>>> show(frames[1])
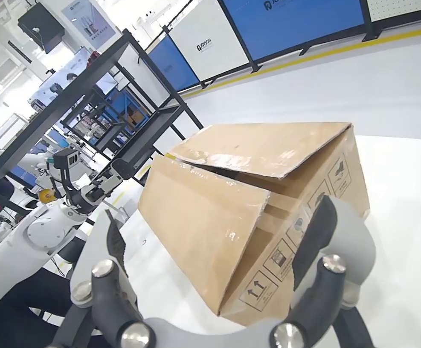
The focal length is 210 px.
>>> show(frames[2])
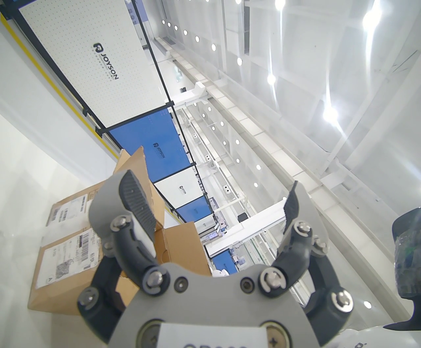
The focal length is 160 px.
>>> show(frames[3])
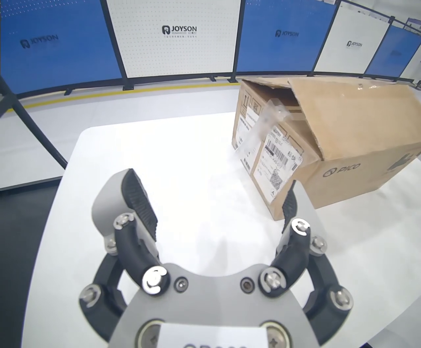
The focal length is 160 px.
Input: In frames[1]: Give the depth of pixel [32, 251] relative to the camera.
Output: The camera is 18.9in from pixel [32, 251].
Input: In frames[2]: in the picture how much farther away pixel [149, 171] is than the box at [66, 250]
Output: Pixel [149, 171] is 119.1in farther back.
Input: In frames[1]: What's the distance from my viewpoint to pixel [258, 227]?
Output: I'd say 8.1in.
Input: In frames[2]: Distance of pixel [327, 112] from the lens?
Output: Approximately 152.6in.
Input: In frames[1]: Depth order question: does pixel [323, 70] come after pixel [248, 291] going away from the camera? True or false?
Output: True.
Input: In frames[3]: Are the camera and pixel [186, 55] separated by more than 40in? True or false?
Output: True.
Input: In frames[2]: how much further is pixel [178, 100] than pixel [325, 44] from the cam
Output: About 158.4in further away.
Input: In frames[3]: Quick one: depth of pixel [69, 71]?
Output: Pixel [69, 71] sits about 68.8in away.
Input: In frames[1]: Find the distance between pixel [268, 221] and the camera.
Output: Roughly 7.9in.
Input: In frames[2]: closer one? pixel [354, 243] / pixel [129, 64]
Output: It's pixel [129, 64].
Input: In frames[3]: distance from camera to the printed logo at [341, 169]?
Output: I'd say 8.0in.
